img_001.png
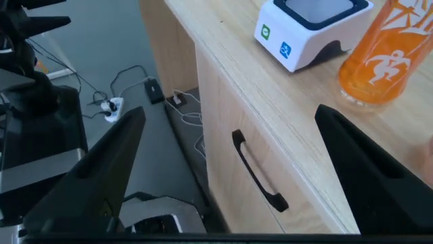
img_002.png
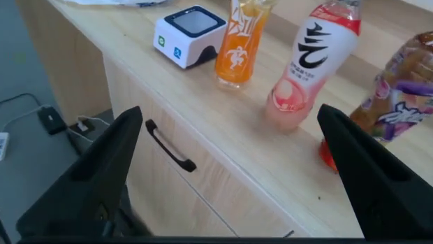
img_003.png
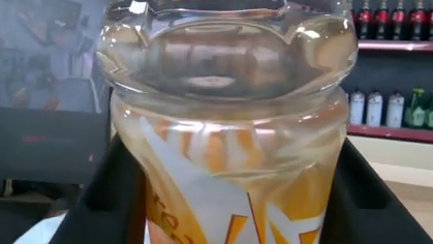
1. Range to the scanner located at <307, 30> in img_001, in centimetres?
26.4 cm
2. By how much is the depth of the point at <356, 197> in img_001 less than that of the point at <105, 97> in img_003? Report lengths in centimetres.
38.0 cm
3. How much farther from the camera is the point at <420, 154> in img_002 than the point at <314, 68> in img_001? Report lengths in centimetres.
7.1 cm
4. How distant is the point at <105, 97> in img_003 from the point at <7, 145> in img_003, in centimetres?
15.8 cm
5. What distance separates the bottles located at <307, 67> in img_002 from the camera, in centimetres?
27.2 cm
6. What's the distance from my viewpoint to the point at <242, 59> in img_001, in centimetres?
31.9 cm
